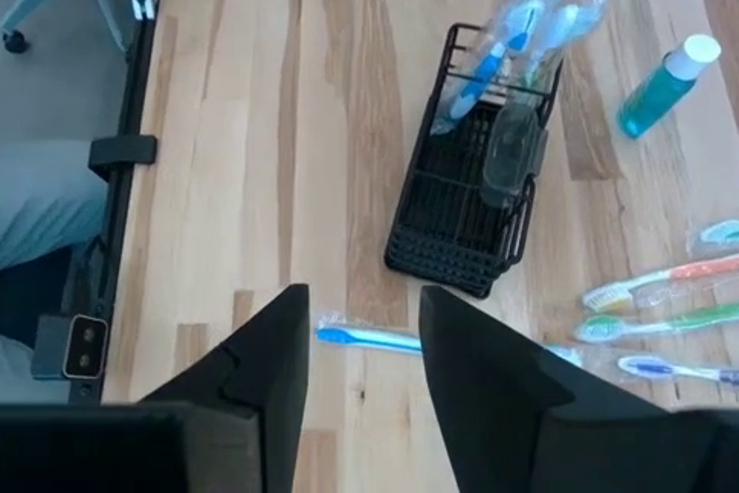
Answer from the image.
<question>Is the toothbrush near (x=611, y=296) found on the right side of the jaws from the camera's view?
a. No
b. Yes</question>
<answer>b. Yes</answer>
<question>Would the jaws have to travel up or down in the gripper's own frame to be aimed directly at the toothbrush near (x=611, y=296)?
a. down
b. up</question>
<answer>a. down</answer>
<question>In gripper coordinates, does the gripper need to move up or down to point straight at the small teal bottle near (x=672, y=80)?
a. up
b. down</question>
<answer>a. up</answer>
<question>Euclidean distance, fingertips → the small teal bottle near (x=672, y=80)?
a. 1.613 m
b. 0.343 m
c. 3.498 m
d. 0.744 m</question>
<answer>b. 0.343 m</answer>
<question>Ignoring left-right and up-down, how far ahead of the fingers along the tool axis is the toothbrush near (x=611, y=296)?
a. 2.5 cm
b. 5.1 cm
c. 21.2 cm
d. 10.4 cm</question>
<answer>c. 21.2 cm</answer>
